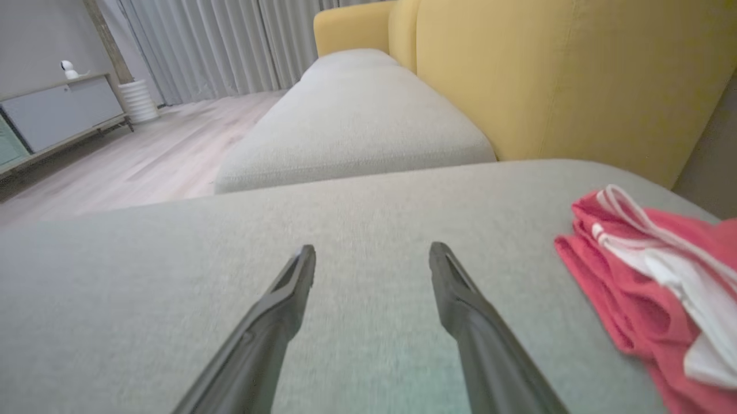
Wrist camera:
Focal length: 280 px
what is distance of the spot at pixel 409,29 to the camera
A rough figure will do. 1354 millimetres
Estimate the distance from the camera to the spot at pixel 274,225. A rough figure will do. 274 millimetres
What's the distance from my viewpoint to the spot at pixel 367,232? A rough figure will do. 249 millimetres
